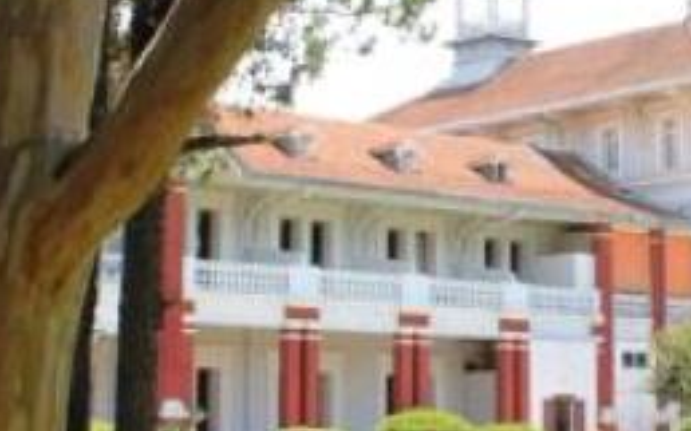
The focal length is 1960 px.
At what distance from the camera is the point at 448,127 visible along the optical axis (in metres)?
54.7

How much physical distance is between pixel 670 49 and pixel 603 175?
3.73 meters

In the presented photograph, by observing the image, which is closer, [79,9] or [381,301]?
[79,9]

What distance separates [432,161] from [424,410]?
31.0ft

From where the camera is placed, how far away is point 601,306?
154ft

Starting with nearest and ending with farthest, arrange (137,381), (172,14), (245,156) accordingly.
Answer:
(172,14)
(137,381)
(245,156)

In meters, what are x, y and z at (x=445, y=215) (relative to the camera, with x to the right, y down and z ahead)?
(2.39, 0.00, 46.85)

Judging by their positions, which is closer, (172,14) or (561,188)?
(172,14)

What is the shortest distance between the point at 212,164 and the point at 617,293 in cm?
2882

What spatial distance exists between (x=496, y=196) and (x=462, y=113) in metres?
9.60

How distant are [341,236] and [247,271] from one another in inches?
194

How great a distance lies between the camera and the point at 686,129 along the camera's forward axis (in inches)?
1955

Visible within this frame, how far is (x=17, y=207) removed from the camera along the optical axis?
15.2 ft

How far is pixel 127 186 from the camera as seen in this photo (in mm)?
4535

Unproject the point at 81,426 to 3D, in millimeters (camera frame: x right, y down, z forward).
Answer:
(-1239, 999, 9440)

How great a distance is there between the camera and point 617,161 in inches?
2013

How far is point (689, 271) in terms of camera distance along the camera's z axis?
49.2 m

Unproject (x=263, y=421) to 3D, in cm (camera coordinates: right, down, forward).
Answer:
(-173, 441, 4243)

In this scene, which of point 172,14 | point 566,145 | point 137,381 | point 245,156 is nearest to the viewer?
point 172,14

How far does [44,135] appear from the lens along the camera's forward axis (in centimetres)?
474

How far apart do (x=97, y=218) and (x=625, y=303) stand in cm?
4391

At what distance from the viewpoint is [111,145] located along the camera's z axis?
4518 mm

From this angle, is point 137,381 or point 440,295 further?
point 440,295
